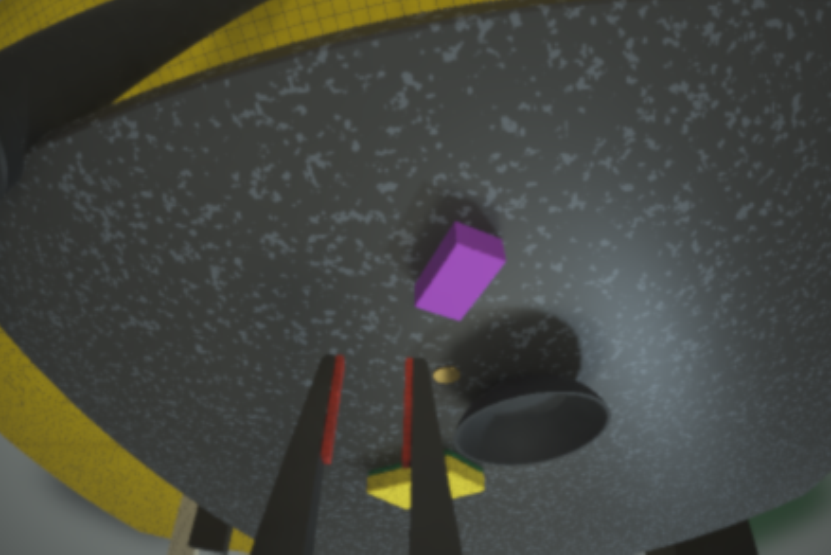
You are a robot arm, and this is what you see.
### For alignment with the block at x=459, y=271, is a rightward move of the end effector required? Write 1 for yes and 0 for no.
1

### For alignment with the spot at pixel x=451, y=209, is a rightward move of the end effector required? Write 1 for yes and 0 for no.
1

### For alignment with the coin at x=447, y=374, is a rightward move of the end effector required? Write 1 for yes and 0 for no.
1

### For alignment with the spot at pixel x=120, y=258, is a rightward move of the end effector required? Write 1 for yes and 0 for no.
0

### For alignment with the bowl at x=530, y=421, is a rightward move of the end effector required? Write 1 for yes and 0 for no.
1

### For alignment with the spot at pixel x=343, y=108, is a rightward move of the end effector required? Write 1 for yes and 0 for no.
0

